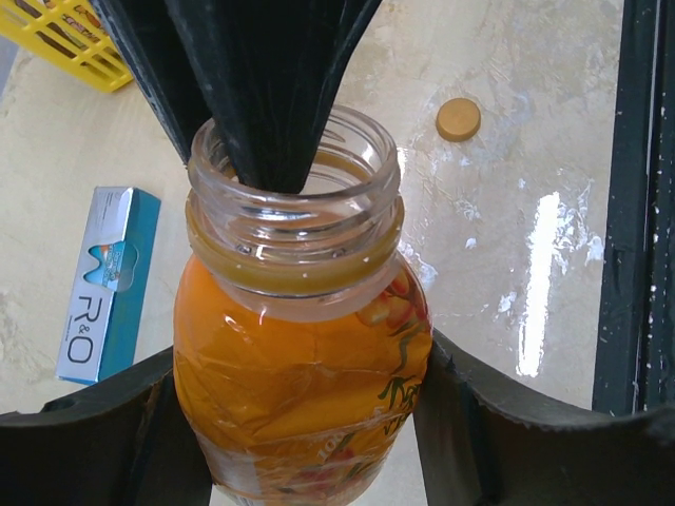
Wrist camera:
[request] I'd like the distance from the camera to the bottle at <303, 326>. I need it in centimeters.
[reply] Approx. 7.5 cm.
